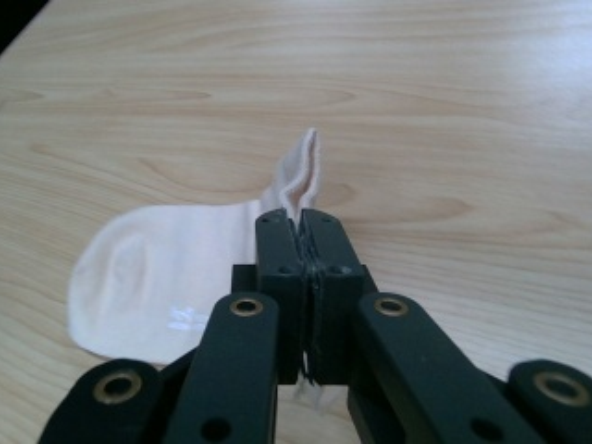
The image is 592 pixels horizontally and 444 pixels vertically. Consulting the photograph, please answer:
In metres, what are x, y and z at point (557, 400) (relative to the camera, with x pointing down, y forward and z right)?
(0.024, 0.056, 0.034)

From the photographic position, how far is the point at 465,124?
199mm

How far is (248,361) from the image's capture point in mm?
57

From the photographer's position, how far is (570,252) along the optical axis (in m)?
0.157

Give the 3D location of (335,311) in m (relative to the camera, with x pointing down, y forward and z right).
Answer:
(0.017, 0.076, 0.007)

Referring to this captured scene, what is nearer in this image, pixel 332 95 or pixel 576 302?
pixel 576 302

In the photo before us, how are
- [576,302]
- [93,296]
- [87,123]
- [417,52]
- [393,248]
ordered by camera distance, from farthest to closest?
[87,123], [417,52], [93,296], [393,248], [576,302]

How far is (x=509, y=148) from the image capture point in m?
0.186

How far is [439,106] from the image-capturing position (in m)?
0.209

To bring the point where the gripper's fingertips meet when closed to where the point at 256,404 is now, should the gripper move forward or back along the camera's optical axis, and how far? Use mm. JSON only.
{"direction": "back", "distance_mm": 63}

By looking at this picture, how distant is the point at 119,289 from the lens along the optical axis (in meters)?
0.203

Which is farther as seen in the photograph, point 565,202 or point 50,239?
point 50,239

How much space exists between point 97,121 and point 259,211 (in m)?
0.171

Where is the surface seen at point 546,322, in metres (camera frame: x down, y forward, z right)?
(0.035, 0.147, 0.087)

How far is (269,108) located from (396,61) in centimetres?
7.7

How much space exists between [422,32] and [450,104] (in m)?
0.062

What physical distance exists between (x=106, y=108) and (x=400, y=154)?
222 millimetres

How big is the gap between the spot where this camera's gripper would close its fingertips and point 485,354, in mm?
85

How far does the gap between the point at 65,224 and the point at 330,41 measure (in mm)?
204

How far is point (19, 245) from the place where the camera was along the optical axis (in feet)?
0.795

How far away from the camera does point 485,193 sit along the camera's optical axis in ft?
0.584

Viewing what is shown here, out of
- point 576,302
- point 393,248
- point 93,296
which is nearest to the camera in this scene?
point 576,302

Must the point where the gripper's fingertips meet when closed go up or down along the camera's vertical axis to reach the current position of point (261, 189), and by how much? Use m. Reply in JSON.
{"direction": "up", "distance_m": 0.024}

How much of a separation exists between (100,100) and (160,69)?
5.3 cm

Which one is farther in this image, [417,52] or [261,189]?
[417,52]

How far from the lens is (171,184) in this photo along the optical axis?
233 millimetres

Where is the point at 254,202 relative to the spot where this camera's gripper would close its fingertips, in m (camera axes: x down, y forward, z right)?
(-0.017, 0.096, -0.021)
